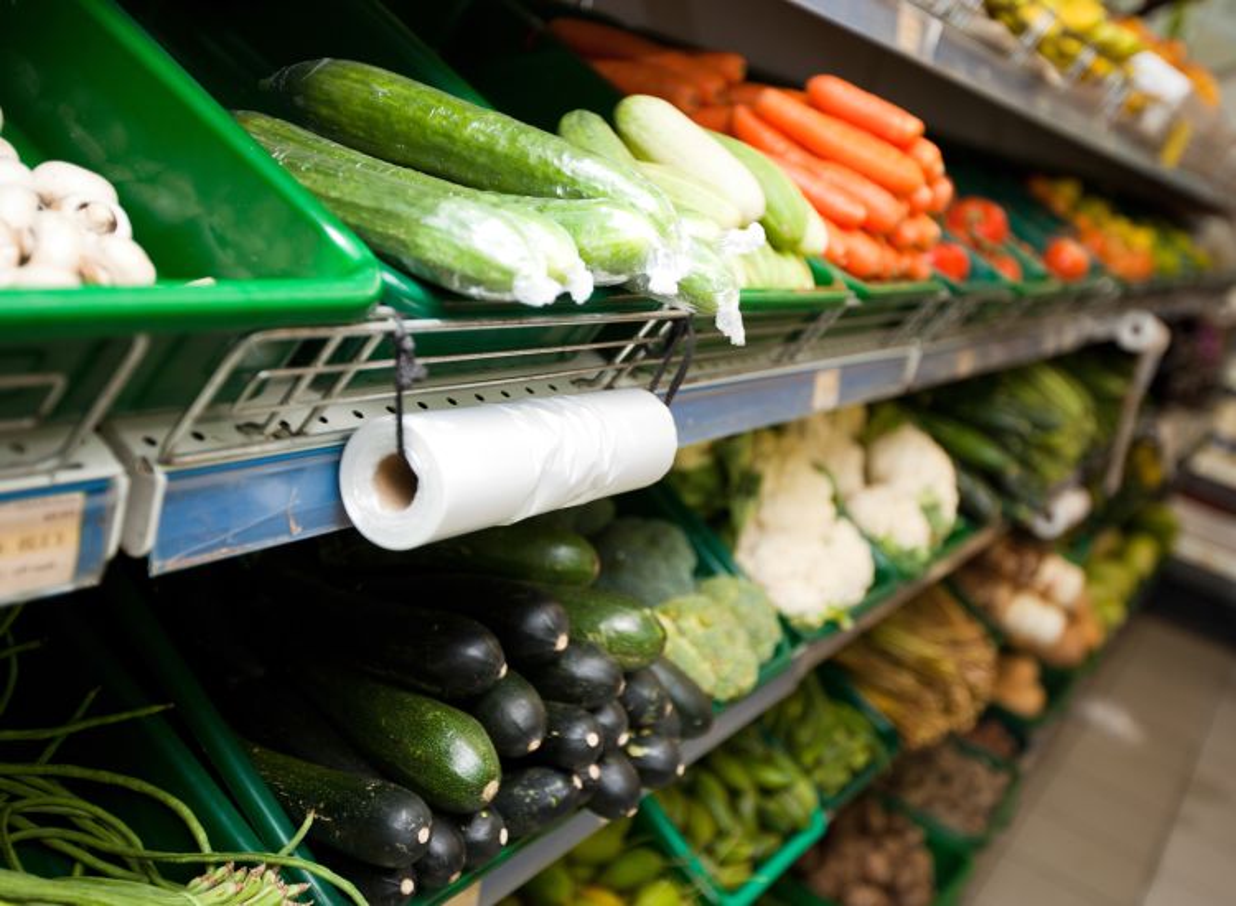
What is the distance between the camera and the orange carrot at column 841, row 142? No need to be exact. 1.5 meters.
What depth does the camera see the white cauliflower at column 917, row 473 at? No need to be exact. 1.9 meters or so.
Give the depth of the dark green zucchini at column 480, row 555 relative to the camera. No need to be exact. 1.3 meters, roughly.
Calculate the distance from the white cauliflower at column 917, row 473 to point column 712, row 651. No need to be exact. It's about 0.6 meters.
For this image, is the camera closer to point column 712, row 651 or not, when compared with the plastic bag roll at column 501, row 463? No
